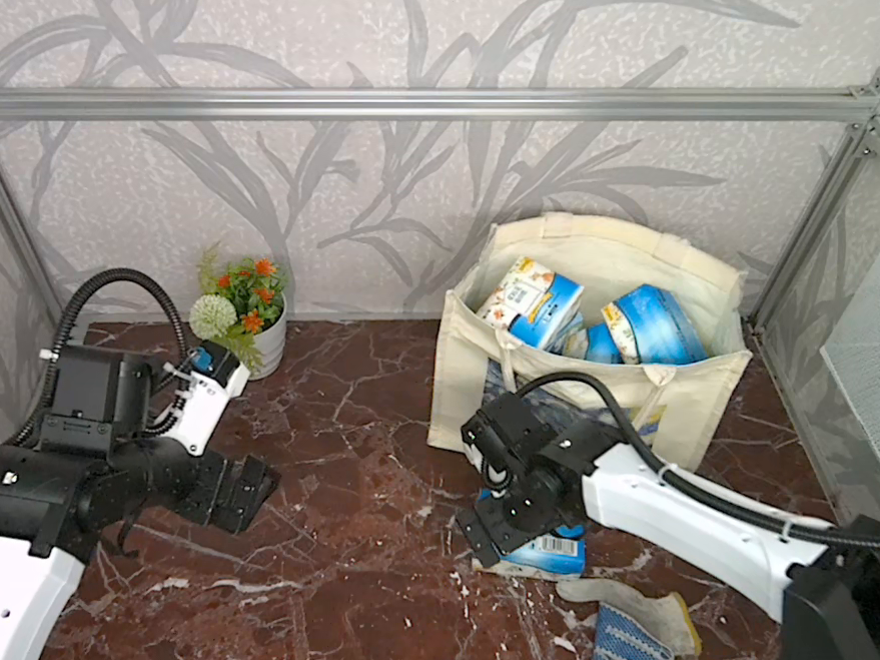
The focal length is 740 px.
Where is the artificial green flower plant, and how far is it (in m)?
(236, 304), 1.055 m
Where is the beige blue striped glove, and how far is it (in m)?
(646, 635), 0.871 m
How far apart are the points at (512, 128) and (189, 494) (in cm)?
68.6
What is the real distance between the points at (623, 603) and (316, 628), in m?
0.379
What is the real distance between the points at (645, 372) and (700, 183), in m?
0.455
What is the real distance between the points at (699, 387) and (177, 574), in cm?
67.8
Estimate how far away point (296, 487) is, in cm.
103.1
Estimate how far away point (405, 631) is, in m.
0.900
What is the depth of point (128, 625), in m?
0.906
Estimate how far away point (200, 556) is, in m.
0.963
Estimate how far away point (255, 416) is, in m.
1.107
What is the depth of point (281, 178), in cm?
107.2
